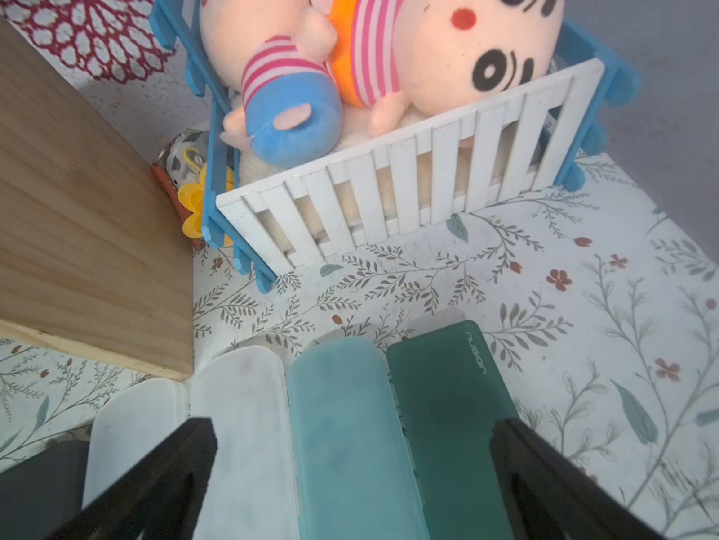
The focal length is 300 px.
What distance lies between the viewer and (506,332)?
23.2cm

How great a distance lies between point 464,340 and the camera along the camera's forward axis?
211 millimetres

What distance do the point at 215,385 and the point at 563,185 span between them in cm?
34.6

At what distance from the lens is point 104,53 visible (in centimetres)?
34.7

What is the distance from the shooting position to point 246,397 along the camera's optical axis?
23.9cm

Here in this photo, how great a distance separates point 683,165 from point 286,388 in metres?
0.357

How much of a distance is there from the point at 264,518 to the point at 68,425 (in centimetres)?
21.0

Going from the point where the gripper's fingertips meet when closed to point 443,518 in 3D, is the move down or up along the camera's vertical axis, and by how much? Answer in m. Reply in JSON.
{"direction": "down", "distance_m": 0.085}

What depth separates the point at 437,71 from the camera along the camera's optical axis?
0.202 metres

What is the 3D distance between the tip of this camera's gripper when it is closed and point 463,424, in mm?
124

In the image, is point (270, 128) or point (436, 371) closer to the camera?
point (436, 371)

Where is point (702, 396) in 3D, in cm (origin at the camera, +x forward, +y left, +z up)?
(19.5, -21.5, -7.3)

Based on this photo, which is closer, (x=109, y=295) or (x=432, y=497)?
(x=432, y=497)

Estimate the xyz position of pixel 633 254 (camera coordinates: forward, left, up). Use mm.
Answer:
(238, -212, 12)

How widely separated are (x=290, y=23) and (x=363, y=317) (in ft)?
0.750

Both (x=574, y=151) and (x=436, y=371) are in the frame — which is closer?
(x=436, y=371)

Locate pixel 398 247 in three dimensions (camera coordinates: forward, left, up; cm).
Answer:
(28.3, -3.6, 2.0)

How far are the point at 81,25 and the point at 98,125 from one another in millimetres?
175

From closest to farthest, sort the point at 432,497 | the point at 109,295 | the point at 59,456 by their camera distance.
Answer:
the point at 432,497 < the point at 109,295 < the point at 59,456

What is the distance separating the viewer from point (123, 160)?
271 millimetres

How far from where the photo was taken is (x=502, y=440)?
0.323ft

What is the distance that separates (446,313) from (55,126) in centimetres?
31.9

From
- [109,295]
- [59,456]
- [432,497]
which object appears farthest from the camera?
[59,456]

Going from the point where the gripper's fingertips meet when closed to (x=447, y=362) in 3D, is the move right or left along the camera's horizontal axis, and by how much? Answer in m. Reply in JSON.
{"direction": "right", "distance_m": 0.061}

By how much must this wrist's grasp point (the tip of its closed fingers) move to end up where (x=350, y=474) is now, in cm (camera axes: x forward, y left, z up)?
(11.0, 0.5, -8.0)

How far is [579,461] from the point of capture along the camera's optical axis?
0.628ft

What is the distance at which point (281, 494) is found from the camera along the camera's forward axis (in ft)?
0.702
